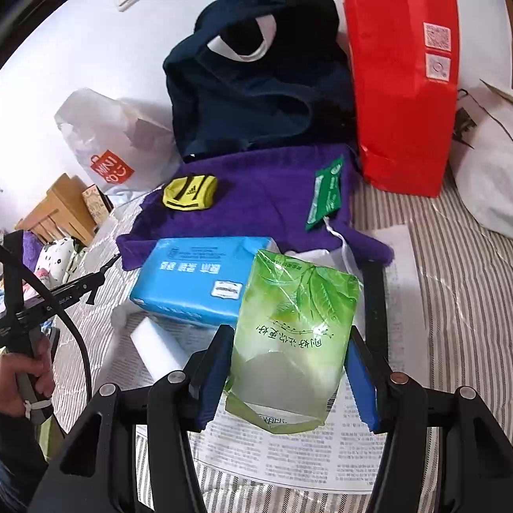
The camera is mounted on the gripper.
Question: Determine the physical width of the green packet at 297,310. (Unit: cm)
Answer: Maybe 4.9 cm.

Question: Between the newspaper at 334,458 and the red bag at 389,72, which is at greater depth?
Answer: The more distant is the red bag.

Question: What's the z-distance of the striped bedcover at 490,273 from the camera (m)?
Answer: 0.205 m or so.

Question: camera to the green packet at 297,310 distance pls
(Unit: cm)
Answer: 10.4 cm or so.

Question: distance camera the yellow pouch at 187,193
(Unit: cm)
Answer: Roughly 38.7 cm from the viewpoint.

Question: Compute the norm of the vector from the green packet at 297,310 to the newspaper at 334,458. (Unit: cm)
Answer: It's about 14.4 cm.

